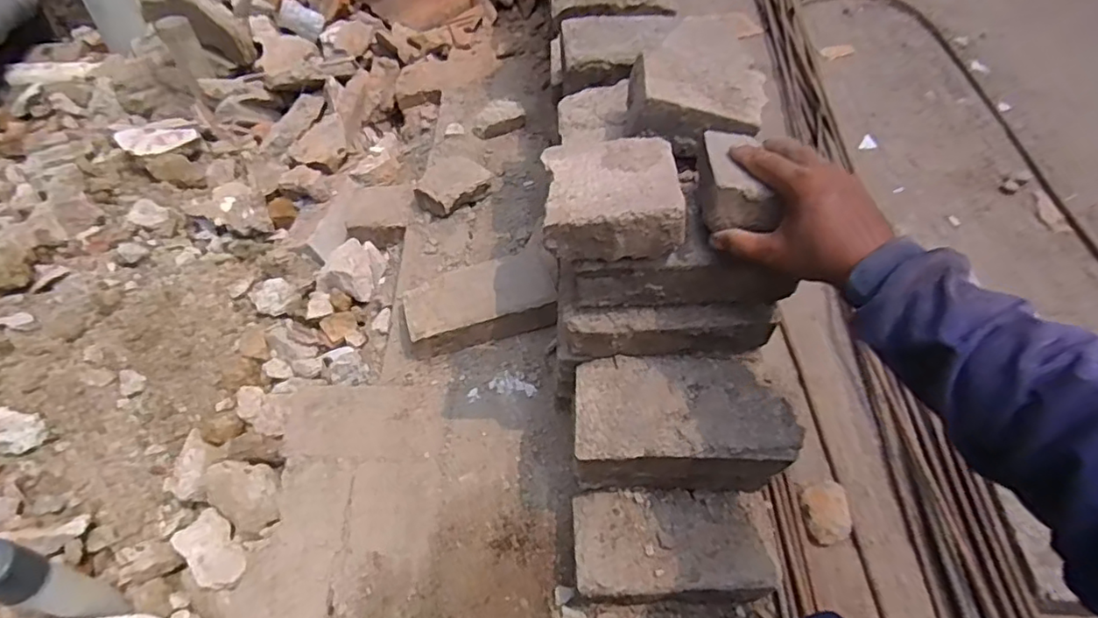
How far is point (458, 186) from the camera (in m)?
0.991
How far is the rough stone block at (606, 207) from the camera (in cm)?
53.2
